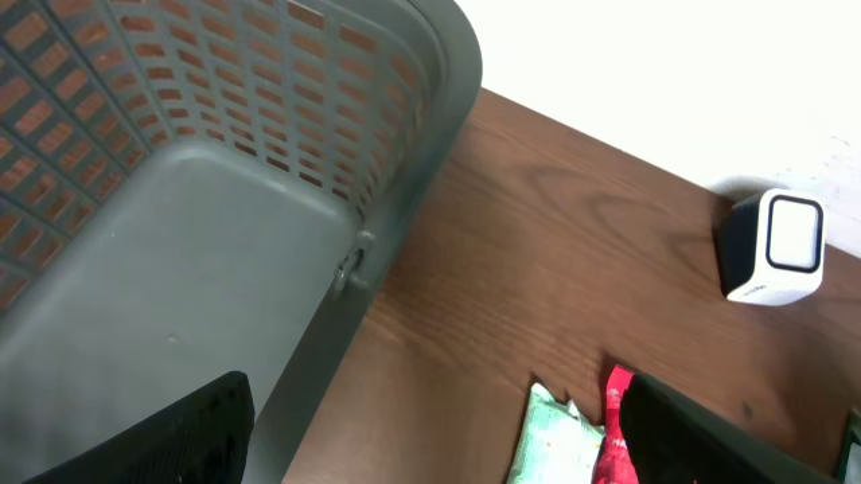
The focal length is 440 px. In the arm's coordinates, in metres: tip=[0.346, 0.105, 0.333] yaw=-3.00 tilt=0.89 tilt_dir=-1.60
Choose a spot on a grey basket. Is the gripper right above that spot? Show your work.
Grey basket: at (229, 128)
Going straight down, the gripper lands at: (353, 424)
Gap right in the picture ≈ -0.147 m
Gap up in the picture ≈ 0.267 m
Picture right, in the arm's axes = (cos(yaw), sin(yaw)) = (cos(-3.00), sin(-3.00)) = (-0.990, -0.141)
Picture up, in the arm's axes = (-sin(yaw), cos(yaw)) = (0.141, -0.990)
Move = gap right · picture right + gap up · picture up = -0.147 · (-0.990, -0.141) + 0.267 · (0.141, -0.990) = (0.183, -0.244) m
Goal = tip + move = (0.346, 0.105) + (0.183, -0.244) = (0.529, -0.139) m
Length of the move = √(0.183² + (-0.244)²) = 0.305 m
Lined up (within 0.02 m)? 0.305 ≥ 0.02, so no
